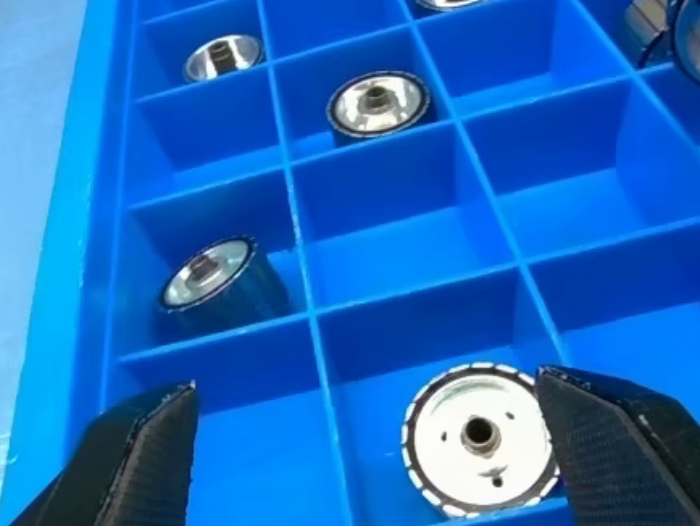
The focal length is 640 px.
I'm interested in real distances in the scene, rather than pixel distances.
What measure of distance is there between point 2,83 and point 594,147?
34.1cm

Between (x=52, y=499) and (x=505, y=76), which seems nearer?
(x=52, y=499)

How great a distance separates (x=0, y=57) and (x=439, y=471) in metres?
0.395

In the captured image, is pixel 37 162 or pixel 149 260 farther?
pixel 37 162

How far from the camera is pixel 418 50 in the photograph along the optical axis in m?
0.235

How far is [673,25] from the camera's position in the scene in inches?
5.62

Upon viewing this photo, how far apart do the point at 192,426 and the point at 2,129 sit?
31.5cm

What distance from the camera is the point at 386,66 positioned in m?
0.246

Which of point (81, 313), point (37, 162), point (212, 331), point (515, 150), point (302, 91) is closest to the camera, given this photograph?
point (81, 313)

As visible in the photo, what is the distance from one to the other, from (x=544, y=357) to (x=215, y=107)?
15.8 cm

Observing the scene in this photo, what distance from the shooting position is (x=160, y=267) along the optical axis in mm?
205

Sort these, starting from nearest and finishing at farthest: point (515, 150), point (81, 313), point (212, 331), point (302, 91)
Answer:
point (81, 313) < point (212, 331) < point (515, 150) < point (302, 91)

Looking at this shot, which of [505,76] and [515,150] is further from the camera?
[505,76]

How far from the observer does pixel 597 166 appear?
0.219 m

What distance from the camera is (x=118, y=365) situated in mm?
157

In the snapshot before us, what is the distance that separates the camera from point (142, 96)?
25.0 cm

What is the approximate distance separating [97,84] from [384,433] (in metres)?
0.152

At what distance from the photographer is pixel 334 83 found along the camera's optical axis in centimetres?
24.8

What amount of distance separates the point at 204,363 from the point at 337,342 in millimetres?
36

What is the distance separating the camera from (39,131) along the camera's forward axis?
338 mm

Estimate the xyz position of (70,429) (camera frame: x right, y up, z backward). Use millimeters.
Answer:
(-59, -35, -129)

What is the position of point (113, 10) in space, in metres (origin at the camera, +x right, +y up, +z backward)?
(-0.096, 0.102, -0.259)

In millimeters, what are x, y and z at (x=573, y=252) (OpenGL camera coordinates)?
(55, 2, -163)
